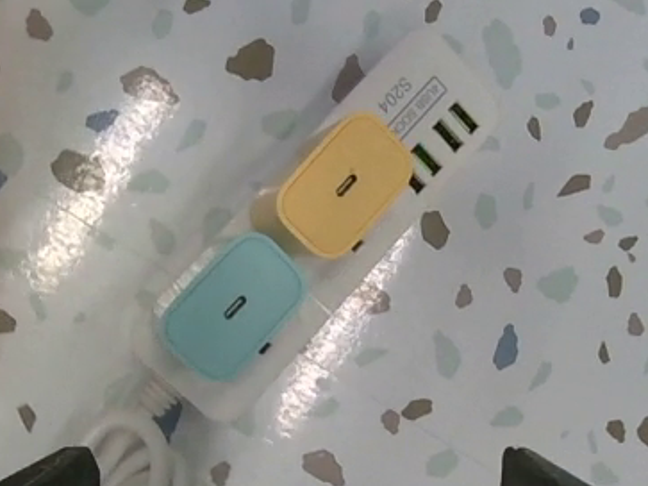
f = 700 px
Is 20cm more than the distance from the fingertips to the yellow plug seen at (348, 179)?
Answer: yes
How far forward, along the gripper's axis, is the teal plug seen at (222, 322) from the tips of the jaws?
Answer: 5.6cm
left or right for the teal plug seen at (222, 322)
Answer: left
